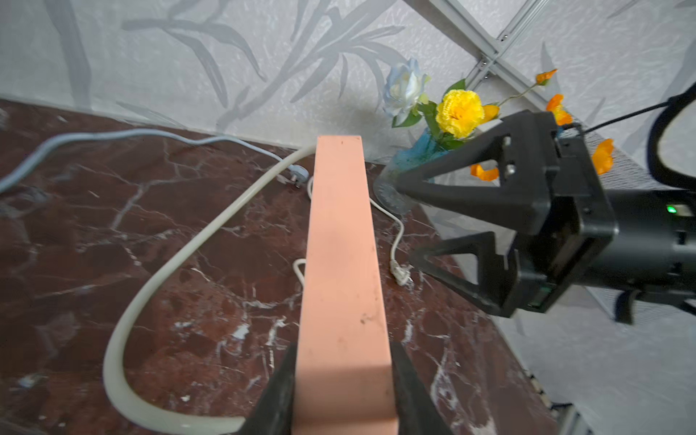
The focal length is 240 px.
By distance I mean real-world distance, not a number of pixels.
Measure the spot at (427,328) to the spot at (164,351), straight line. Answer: 0.421 m
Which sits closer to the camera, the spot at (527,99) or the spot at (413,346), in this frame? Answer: the spot at (413,346)
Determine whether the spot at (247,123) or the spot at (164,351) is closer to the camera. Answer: the spot at (164,351)
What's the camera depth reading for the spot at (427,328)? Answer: 0.476 m
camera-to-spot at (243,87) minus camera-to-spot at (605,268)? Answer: 0.356 m
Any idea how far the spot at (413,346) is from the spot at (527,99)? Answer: 0.617 m
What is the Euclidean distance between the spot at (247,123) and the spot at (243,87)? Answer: 0.075 m
